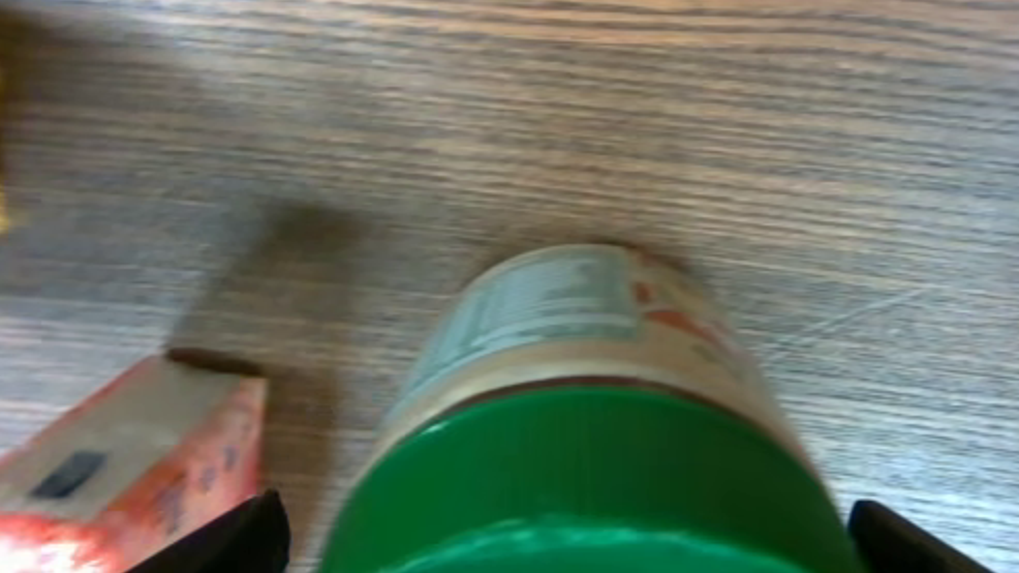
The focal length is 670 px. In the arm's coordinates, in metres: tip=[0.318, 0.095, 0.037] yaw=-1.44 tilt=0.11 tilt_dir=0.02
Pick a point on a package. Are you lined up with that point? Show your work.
Package: pixel (141, 464)
Going straight down, the gripper lands at: (561, 377)
Offset right in the image ≈ -0.067 m
Offset up in the image ≈ 0.002 m
Image right, in the arm's axes = (cos(yaw), sin(yaw)) = (cos(-1.44), sin(-1.44)) = (0.130, -0.991)
Image up, in the arm's axes = (-sin(yaw), cos(yaw)) = (0.991, 0.130)
Move = offset right · image right + offset up · image up = -0.067 · (0.130, -0.991) + 0.002 · (0.991, 0.130) = (-0.007, 0.067) m
New position = tip + move = (0.318, 0.095) + (-0.007, 0.067) = (0.311, 0.162) m
Length of the move = √((-0.007)² + 0.067²) = 0.067 m
Lined up (within 0.02 m)? 0.067 ≥ 0.02, so no
